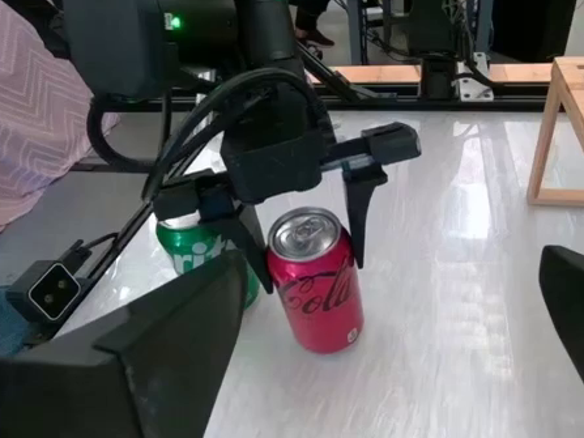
Q1. To avoid crossing, the arm entering from the image's right edge should take which object, the red can at (311, 263) or the green can at (192, 243)?
A1. the red can

Q2. To set a block down between the green can at (192, 243) and the red can at (311, 263) in the image, which side of the green can at (192, 243) should it go on, left or right?
A2. right

